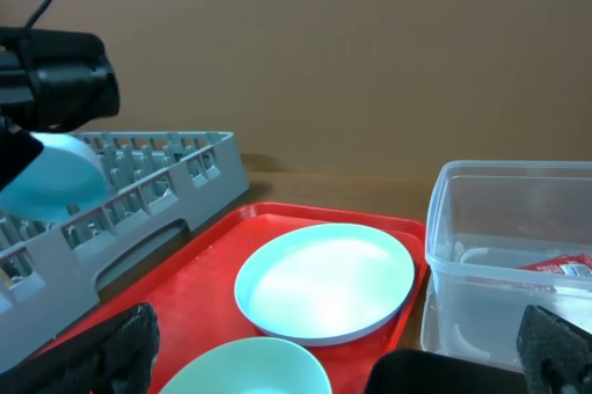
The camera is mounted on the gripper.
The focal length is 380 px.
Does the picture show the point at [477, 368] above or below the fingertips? Below
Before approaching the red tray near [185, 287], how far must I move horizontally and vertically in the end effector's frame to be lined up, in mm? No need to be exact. 173 mm to the left, then 210 mm down
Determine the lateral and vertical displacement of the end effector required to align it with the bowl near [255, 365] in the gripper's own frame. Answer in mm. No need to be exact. 62 mm to the left, then 166 mm down
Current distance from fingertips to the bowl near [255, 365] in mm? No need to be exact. About 217 mm
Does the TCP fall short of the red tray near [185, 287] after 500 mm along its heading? No
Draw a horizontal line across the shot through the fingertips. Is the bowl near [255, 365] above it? No
